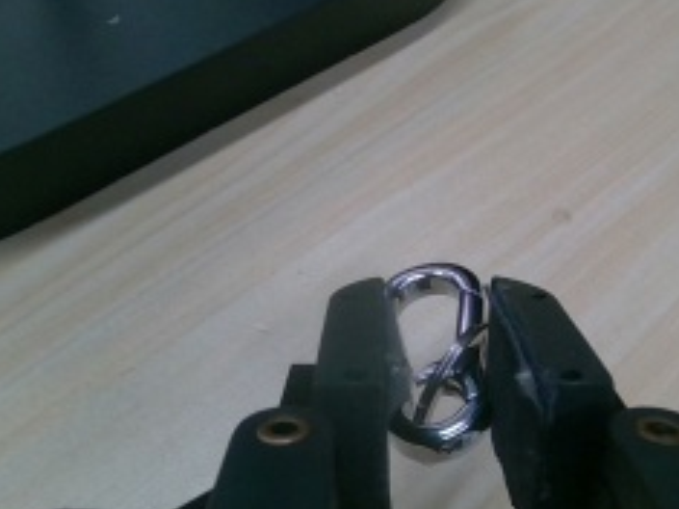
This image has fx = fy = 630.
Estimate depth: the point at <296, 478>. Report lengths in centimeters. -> It's 6.3 centimeters away.
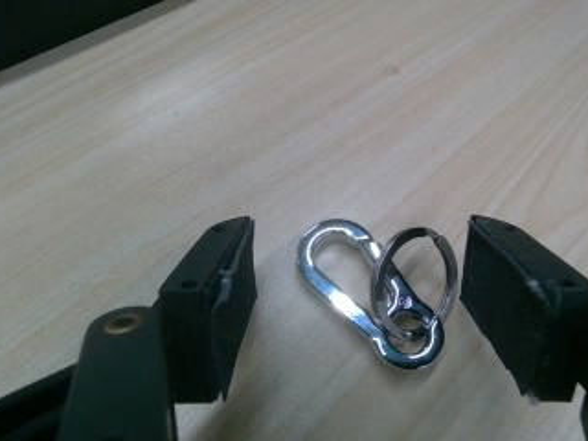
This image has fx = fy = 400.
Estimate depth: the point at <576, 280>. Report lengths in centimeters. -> It's 6.5 centimeters away.
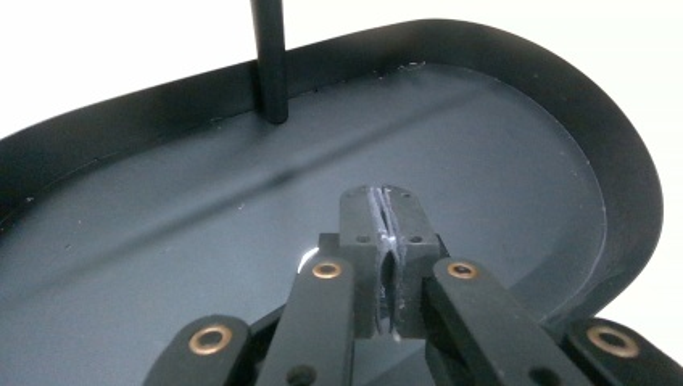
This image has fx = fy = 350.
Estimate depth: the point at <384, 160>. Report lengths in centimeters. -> It's 17.4 centimeters away.
